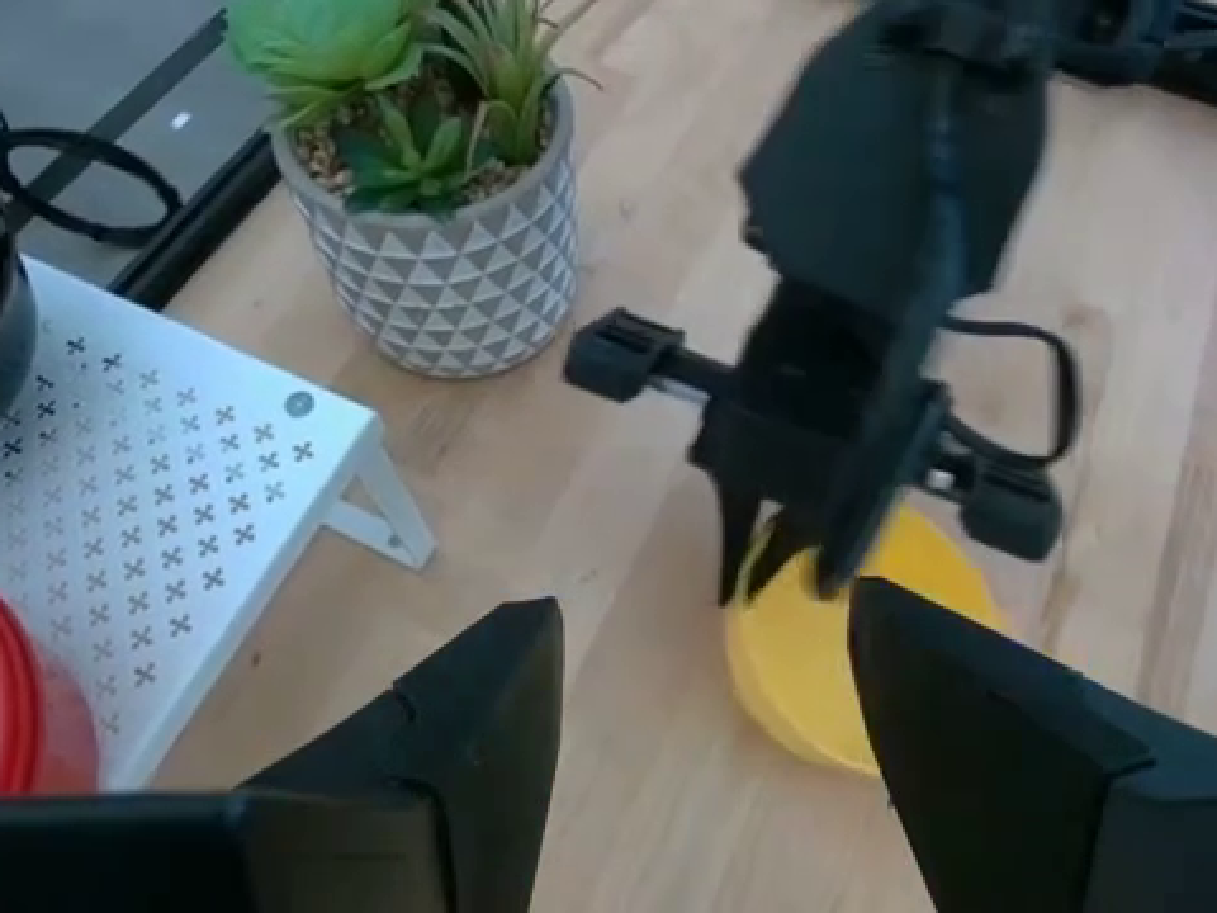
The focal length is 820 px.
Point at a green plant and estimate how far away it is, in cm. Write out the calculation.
Position in the image: (330, 49)
Endpoints: (239, 63), (422, 63)
Apparent span = 422 - 239 = 183 px
Actual span ≈ 7.2 cm
Depth = focal length × actual span / apparent span = 820 × 7.2 / 183 = 32.3 cm
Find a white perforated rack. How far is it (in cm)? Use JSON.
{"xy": [140, 498], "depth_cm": 25.6}
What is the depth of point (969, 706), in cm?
7.5
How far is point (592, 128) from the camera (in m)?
0.520
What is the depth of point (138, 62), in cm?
172.6
